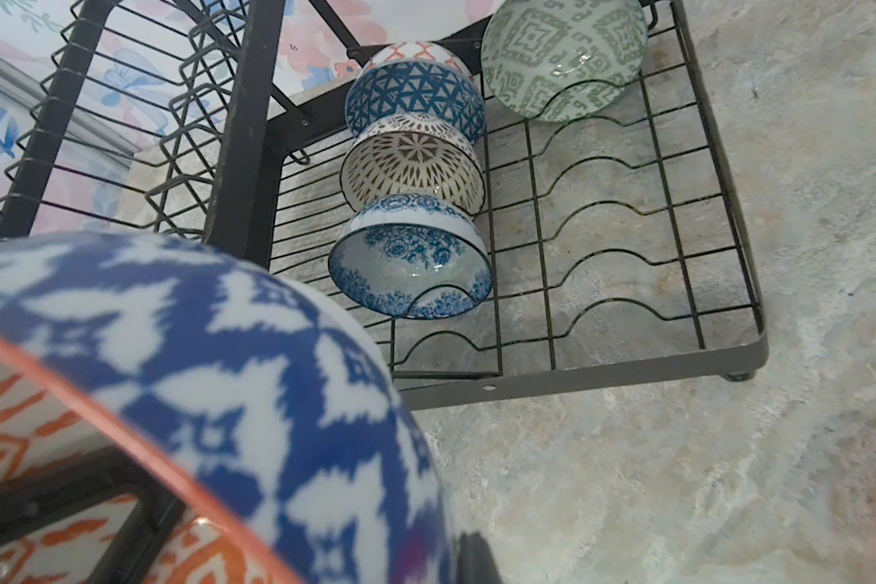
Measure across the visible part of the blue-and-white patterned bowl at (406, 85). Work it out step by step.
Real span ≈ 10.7 cm
Edges: (348, 93), (483, 104)
Apparent span = √((483 - 348)² + (104 - 93)²) = 135 px
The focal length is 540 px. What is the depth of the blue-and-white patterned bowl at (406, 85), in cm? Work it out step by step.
Depth = focal length · real span / apparent span = 540 · 10.7 / 135 = 42.8 cm
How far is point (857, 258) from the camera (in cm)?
31.7
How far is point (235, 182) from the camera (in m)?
0.225
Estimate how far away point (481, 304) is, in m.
0.417
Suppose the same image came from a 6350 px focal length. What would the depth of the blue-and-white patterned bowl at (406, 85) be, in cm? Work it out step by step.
Depth = focal length · real span / apparent span = 6350 · 10.7 / 135 = 503.3 cm
